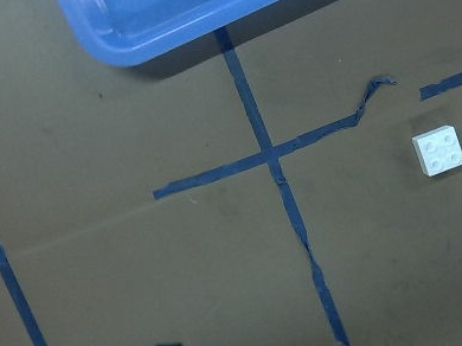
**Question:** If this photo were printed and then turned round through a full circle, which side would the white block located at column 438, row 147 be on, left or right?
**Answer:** right

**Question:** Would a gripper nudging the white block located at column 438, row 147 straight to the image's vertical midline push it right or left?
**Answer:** left

